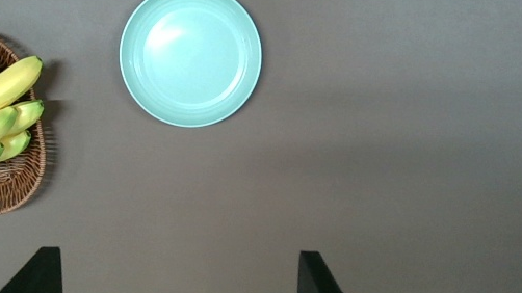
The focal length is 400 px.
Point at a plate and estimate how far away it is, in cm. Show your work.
Location: (189, 47)
Opposite edges: (120, 55), (261, 55)
Size in the image = 261 − 120 = 141 px
Actual size ≈ 19.9 cm
Depth = focal length × actual size ÷ size in the image = 400 × 19.9 ÷ 141 = 56.5 cm
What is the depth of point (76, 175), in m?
0.626
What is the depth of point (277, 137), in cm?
60.6
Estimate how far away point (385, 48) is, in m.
0.578
